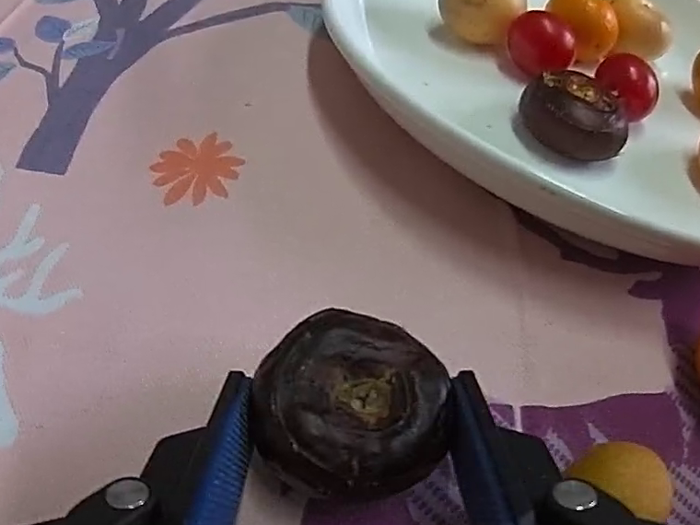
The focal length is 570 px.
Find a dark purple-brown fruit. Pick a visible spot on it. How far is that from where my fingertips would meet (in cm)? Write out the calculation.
Where the fingertips would meet: at (347, 397), depth ≈ 13.1 cm
Dark purple-brown fruit: at (349, 396), depth ≈ 10.7 cm
Ahead = object depth − fingertip depth = 10.7 − 13.1 = -2.4 cm
Right of the fingertips ≈ 0.0 cm
Down from the fingertips ≈ -0.6 cm
Distance = √(ahead² + right² + down²) = √((-2.4)² + 0.0² + (-0.6)²) = 2.5 cm
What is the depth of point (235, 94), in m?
0.21
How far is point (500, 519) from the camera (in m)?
0.07
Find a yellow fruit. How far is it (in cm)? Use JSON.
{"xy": [625, 471], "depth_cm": 10.7}
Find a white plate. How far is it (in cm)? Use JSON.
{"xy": [451, 97], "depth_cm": 21.4}
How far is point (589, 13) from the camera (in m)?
0.23
